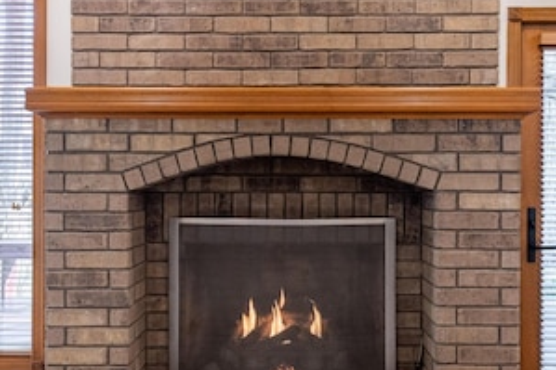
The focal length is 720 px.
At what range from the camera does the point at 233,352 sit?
10.1 ft

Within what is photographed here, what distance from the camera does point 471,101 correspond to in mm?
2752

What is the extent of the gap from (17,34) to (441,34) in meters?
1.85

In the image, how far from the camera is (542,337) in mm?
3122

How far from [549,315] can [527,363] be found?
0.23 m

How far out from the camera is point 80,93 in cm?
281

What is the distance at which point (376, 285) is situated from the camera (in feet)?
10.0

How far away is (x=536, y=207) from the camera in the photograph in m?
3.12

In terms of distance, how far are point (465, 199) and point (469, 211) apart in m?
0.05

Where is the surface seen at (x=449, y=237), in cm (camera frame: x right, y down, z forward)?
(68, 21, 283)

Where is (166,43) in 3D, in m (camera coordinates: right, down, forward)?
(-0.46, -0.59, 3.01)

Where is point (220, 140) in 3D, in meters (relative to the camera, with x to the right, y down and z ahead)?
(-0.22, -0.18, 2.86)

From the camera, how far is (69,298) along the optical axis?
2859 millimetres

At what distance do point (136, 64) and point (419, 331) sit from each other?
5.39 feet

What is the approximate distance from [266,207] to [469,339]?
99 cm

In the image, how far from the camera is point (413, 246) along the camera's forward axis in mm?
3063

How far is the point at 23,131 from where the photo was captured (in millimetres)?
3250

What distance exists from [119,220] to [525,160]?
174cm
